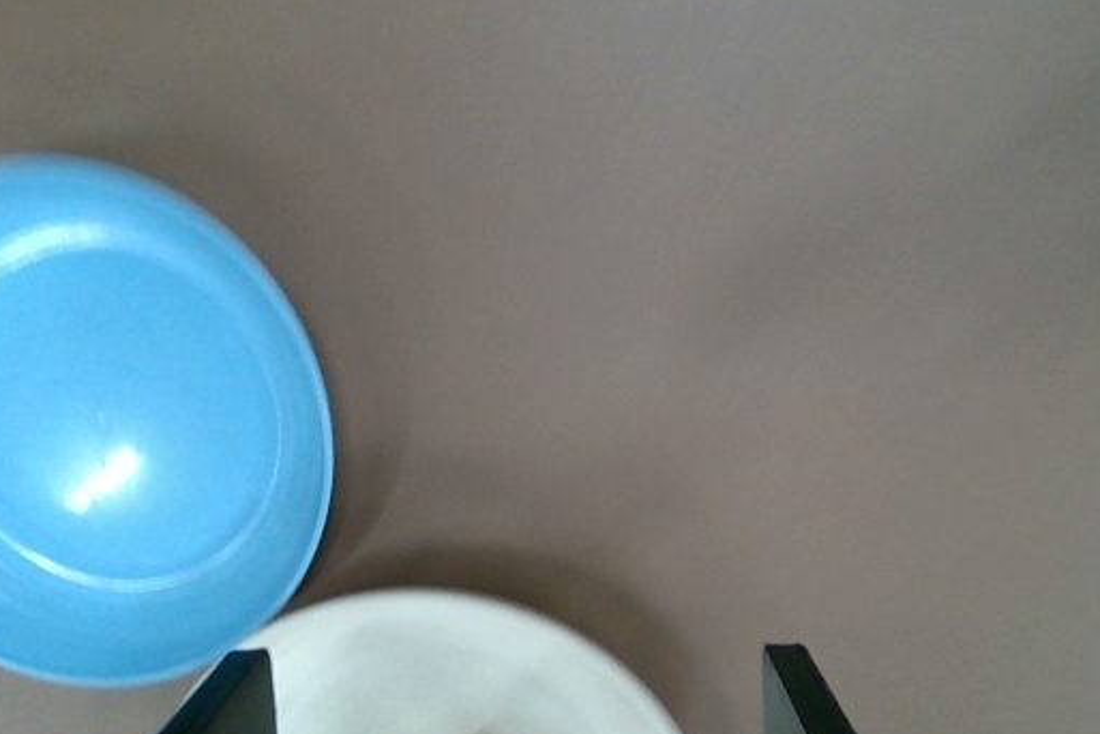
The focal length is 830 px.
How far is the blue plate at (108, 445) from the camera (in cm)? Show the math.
Real span: about 18.9 cm
Edge pixels: (108, 166), (108, 683)
Apparent span = 683 - 166 = 517 px
Distance = focal length * real span / apparent span = 830 * 18.9 / 517 = 30.3 cm
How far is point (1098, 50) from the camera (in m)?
0.282
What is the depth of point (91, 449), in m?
0.306
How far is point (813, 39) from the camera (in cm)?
28.6
